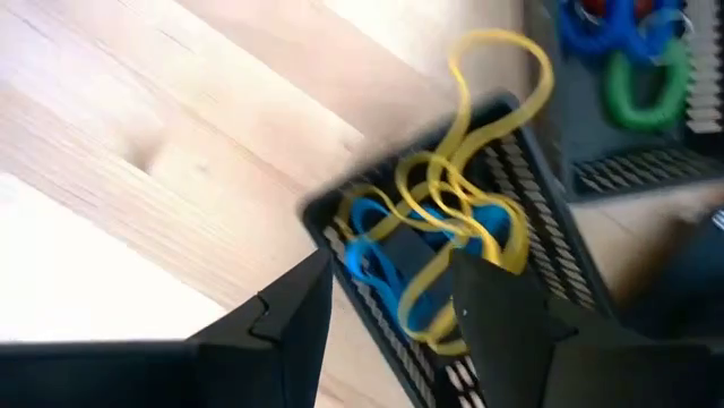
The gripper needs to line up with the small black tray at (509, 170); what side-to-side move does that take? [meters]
0.069 m right
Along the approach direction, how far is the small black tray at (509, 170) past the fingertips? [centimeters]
About 9.3 cm
